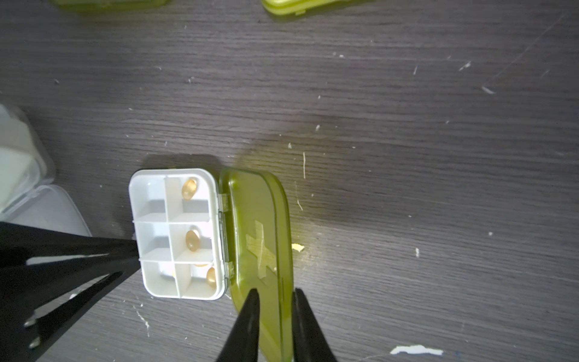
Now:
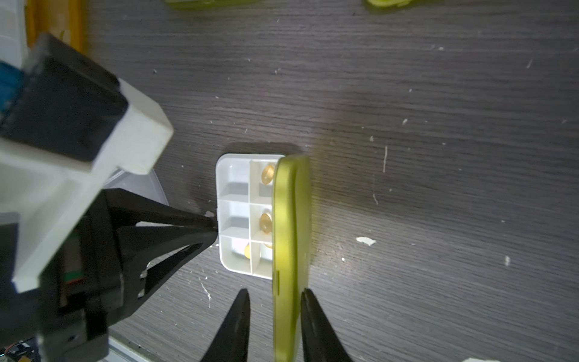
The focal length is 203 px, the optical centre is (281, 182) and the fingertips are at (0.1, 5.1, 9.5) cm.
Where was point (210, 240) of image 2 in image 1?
[133, 266]
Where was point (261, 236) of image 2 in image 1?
[189, 256]
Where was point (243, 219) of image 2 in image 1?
[170, 238]
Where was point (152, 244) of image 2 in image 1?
[42, 285]
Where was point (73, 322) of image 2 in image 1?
out of view
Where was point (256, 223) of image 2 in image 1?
[180, 243]
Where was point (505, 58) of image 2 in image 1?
[395, 65]
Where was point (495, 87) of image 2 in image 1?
[390, 92]
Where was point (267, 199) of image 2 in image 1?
[192, 215]
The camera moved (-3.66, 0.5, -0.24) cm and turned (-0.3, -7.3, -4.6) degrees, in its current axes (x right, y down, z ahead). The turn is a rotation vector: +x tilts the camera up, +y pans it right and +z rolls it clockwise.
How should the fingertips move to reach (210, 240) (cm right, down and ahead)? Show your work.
Same point in image 1: (133, 266)
Lens distortion: small
With the camera's turn undone = (133, 266) rotated by (0.3, 7.3, 4.6) degrees = (164, 248)
Shift in x = 164 − 210 = -46 px
Pixels from centre = 164 − 281 = -117 px
Depth = (focal length × move right − pixels from centre × move ahead) / shift = (203 × (-3.66) − (-117) × (-0.24)) / (-46) = (-742.98 − 28.08) / (-46) = -771.06 / (-46) = 16.8 cm
Right of the camera ≈ -5.9 cm
Down from the camera ≈ 4.5 cm
Offset = (right, down, depth) − fingertips = (-5.9, 4.5, 16.8) − (0.1, 5.1, 9.5) = (-6.0, -0.6, 7.3) cm
Between the fingers? no
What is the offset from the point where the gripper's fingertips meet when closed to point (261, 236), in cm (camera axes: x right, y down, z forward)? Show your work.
Same point in image 1: (189, 256)
Lens distortion: small
With the camera's turn undone = (189, 256) rotated by (0.3, 7.3, 4.6) degrees = (214, 245)
Shift in x = 214 − 261 = -47 px
Pixels from centre = 214 − 281 = -67 px
Depth = (focal length × move right − pixels from centre × move ahead) / shift = (203 × (-3.66) − (-67) × (-0.24)) / (-47) = (-742.98 − 16.08) / (-47) = -759.06 / (-47) = 16.2 cm
Right of the camera ≈ -1.5 cm
Down from the camera ≈ 4.1 cm
Offset = (right, down, depth) − fingertips = (-1.5, 4.1, 16.2) − (0.1, 5.1, 9.5) = (-1.6, -1.0, 6.7) cm
Between the fingers? no
